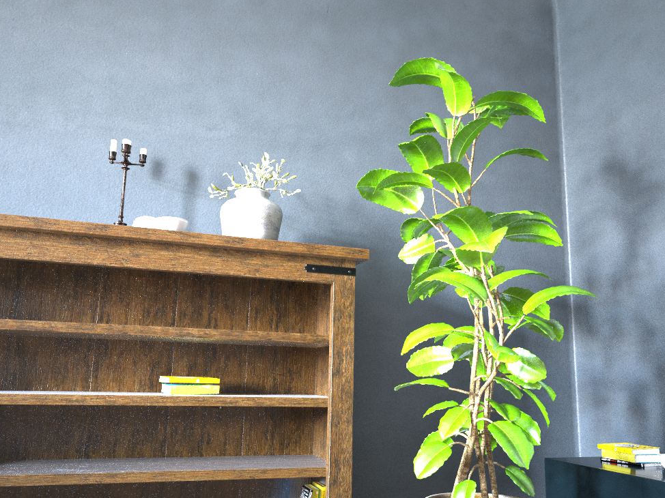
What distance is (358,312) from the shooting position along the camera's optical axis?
2.74 meters

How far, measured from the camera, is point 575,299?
311cm

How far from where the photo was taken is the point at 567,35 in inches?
133

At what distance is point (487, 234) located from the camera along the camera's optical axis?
202 cm

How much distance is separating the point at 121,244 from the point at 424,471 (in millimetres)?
1230

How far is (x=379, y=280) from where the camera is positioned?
2.81 metres

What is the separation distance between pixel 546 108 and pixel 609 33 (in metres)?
0.47

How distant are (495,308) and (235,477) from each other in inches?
41.2

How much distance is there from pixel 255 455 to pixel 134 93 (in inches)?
63.1

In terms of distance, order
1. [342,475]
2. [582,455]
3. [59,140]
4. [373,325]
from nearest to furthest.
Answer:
[342,475] → [59,140] → [373,325] → [582,455]

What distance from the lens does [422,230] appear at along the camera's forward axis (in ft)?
7.77

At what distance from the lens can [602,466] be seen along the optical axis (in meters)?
2.22

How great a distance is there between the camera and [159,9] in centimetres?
271

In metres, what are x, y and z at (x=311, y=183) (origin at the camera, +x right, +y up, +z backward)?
(-0.10, 0.30, -2.79)

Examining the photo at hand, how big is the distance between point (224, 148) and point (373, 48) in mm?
951

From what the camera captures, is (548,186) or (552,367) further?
(548,186)

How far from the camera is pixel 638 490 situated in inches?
78.4

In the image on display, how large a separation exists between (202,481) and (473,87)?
91.2 inches

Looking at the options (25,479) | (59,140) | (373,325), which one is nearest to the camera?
(25,479)

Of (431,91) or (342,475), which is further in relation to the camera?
(431,91)

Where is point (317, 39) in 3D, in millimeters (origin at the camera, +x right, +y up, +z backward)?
(-74, 1012, -2943)

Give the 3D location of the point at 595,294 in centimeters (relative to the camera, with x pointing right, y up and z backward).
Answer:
(130, -22, -299)

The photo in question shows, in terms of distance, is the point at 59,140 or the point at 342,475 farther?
the point at 59,140
